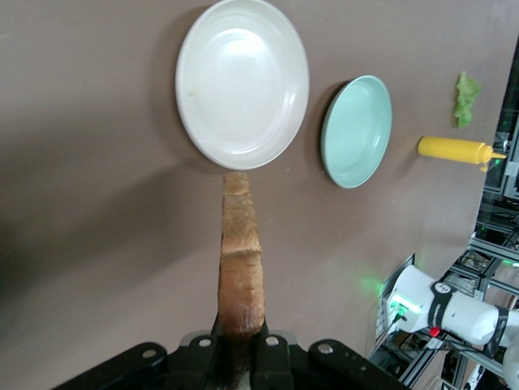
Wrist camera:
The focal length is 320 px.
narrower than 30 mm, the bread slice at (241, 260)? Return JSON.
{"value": true}

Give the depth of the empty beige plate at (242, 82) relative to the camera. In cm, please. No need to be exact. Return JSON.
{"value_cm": 40}

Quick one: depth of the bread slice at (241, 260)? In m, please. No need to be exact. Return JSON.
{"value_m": 0.13}

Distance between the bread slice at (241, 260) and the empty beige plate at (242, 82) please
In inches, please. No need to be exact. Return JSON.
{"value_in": 12}

